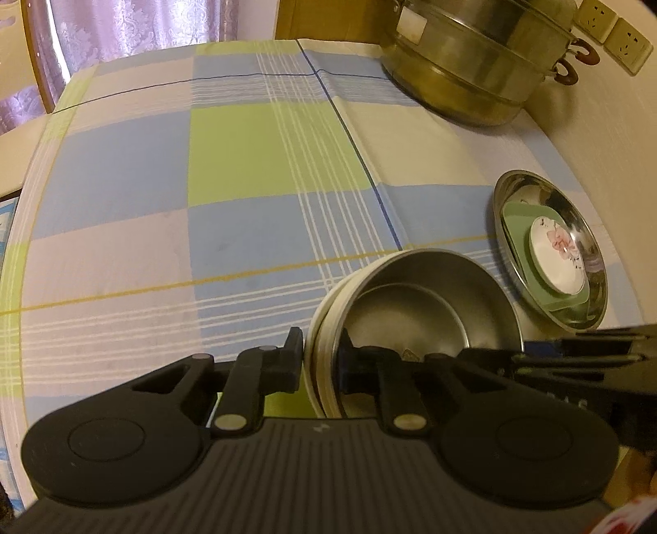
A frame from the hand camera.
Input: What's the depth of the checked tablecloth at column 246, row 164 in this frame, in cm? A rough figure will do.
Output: Around 28 cm.
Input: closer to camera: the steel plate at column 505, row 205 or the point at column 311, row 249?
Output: The point at column 311, row 249.
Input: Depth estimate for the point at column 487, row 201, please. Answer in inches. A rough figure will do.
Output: Around 13 in.
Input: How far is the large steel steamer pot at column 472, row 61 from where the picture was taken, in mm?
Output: Around 292 mm.
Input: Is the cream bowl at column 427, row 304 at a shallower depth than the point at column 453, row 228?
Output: Yes.
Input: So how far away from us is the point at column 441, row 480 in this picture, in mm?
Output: Around 42 mm.
